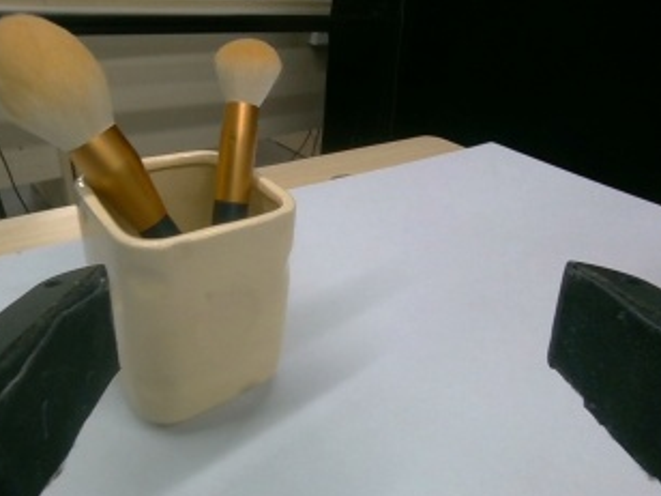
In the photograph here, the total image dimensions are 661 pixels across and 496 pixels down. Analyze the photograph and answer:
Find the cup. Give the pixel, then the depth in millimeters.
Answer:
[189,288], 180 millimeters

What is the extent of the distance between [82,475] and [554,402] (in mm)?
251

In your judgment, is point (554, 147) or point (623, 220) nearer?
point (623, 220)

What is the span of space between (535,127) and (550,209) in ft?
2.649

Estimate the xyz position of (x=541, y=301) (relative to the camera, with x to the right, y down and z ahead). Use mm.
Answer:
(156, 40, 363)

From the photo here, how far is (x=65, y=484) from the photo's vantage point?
19.1 cm

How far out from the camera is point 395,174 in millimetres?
537

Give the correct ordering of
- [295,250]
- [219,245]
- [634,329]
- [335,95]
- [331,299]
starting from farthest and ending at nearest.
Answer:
1. [335,95]
2. [295,250]
3. [331,299]
4. [219,245]
5. [634,329]

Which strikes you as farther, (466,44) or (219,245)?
(466,44)

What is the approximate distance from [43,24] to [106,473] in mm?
189

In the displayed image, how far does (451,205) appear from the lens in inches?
19.23

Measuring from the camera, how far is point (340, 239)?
0.401m

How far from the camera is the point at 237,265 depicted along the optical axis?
0.191 meters

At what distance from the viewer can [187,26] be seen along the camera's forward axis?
102.3 centimetres

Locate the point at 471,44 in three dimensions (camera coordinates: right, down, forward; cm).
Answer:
(37.5, -55.1, 129.9)

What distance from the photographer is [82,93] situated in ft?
0.565

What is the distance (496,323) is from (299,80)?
1.648m

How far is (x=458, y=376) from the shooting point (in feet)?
0.926
